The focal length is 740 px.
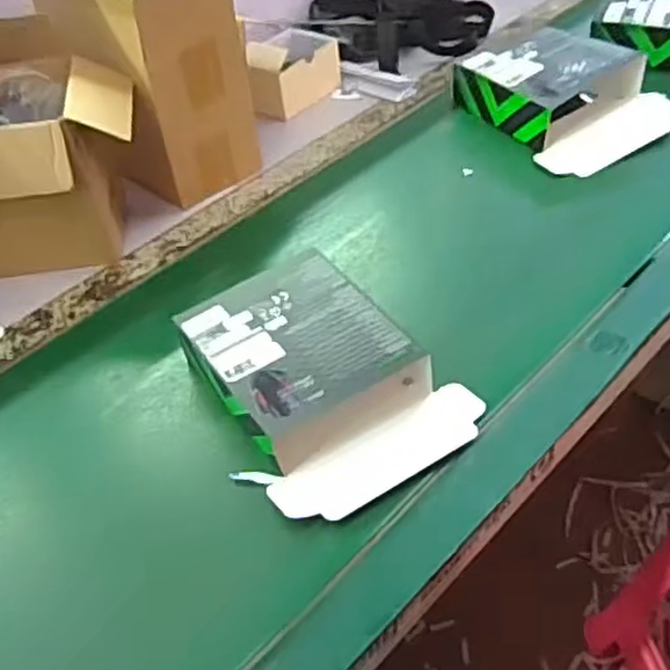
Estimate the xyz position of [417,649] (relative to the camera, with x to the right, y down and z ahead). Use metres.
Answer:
(0.146, 0.553, 1.232)

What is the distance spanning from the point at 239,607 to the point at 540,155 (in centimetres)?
66.1

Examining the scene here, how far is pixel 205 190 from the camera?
0.95m

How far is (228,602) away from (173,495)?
0.11 m

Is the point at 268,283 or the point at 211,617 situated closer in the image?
the point at 211,617

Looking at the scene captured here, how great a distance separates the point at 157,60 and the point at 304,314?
0.34 m

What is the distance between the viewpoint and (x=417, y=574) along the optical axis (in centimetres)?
53.8

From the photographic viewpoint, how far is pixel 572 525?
1427mm

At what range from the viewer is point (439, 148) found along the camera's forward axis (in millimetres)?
996

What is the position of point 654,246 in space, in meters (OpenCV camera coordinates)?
(0.338, -0.090, 0.802)

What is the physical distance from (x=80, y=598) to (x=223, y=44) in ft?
1.98

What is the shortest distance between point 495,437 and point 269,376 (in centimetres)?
19.8

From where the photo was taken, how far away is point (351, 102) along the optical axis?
1119mm

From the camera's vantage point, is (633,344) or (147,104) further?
(147,104)

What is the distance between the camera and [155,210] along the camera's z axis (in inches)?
39.06

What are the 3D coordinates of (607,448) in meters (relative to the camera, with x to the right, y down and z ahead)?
(0.563, 0.235, 1.497)

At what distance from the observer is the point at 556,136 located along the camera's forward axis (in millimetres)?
992

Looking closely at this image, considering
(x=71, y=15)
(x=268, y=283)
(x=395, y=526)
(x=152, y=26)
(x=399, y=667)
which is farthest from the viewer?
(x=399, y=667)

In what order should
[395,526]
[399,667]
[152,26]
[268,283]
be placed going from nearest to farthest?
[395,526], [268,283], [152,26], [399,667]

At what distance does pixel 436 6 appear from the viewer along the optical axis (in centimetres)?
124.6

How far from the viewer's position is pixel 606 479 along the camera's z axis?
1.47 m

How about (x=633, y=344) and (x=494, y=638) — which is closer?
(x=633, y=344)

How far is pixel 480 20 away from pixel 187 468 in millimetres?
920
